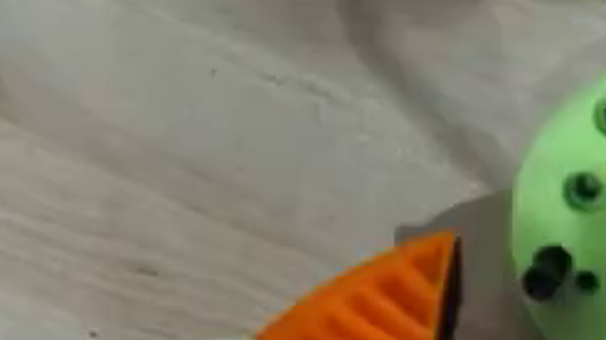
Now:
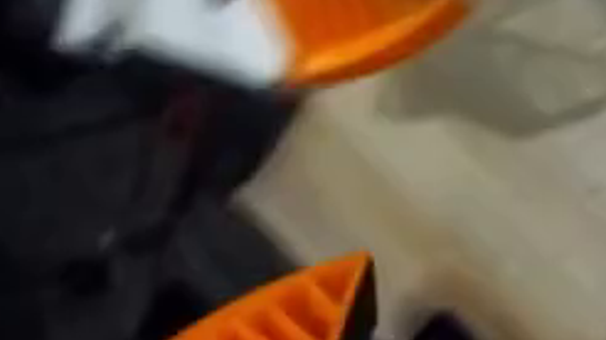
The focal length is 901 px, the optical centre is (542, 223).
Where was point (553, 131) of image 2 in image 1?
out of view
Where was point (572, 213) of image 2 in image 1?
out of view
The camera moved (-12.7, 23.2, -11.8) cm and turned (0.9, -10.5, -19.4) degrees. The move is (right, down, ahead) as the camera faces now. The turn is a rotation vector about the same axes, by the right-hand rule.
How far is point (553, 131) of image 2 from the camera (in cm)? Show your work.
Match in image 1: out of view, so can't triangulate
Depth by eye ≈ 42.4 cm
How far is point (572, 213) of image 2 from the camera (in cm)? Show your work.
Match in image 1: out of view, so can't triangulate
Depth by eye ≈ 42.3 cm
